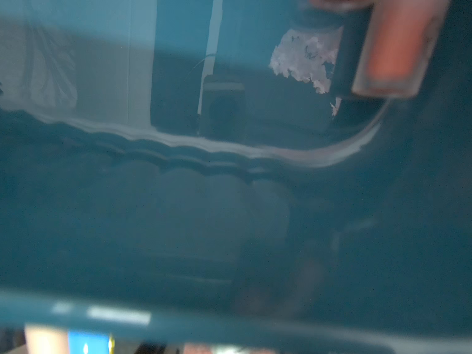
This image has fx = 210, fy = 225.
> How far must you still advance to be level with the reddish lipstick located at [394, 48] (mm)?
Still 12 millimetres.
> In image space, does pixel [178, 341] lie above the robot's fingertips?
No.
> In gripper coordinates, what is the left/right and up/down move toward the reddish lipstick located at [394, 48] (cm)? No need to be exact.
To line the gripper up with the reddish lipstick located at [394, 48] in its own frame, it should move 5 centimetres to the right and 9 centimetres up.
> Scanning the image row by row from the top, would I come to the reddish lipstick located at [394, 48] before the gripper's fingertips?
Yes.
